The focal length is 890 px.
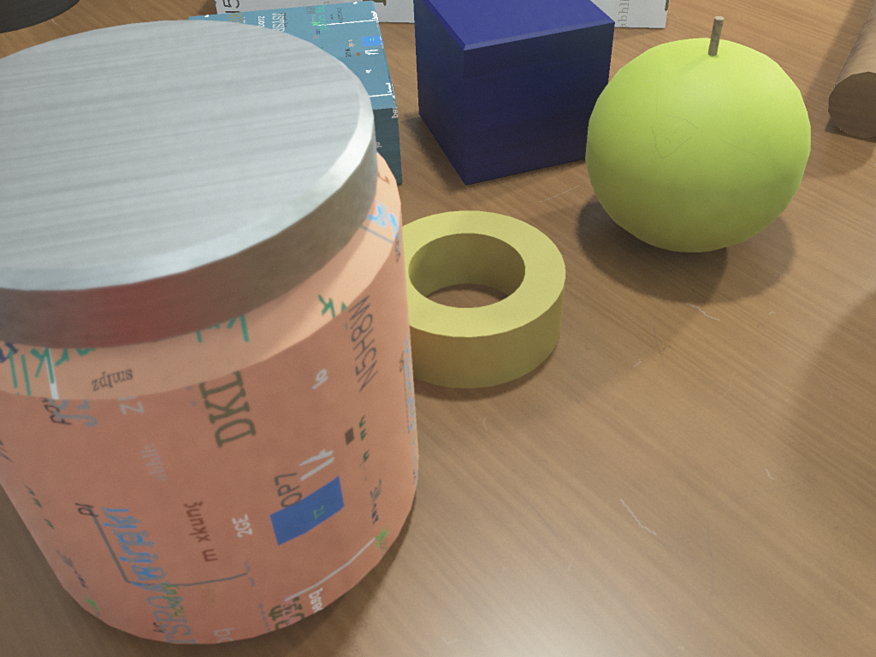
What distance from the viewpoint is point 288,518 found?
0.16 m

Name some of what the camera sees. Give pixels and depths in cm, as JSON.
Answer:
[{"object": "jar", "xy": [201, 326], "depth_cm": 12.9}]

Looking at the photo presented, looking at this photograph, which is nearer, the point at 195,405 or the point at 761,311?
the point at 195,405

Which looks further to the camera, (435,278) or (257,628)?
(435,278)

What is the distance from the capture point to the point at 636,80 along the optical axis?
0.25 meters

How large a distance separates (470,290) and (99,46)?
129 mm

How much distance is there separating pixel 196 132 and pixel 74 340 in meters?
0.04

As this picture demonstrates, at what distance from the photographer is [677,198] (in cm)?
24.1

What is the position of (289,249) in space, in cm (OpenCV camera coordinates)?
(-2.2, -1.2, 13.0)

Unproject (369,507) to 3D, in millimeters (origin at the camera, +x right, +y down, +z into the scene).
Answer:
(-14, 36, 178)

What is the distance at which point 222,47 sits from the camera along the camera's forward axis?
0.17 meters

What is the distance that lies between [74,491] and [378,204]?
0.229 feet

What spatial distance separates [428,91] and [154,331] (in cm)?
21.3

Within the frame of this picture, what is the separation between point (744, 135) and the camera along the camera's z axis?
233 millimetres

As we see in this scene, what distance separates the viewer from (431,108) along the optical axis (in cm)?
31.9

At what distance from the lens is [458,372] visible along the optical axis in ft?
0.76

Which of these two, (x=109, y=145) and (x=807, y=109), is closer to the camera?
(x=109, y=145)

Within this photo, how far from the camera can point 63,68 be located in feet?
0.53
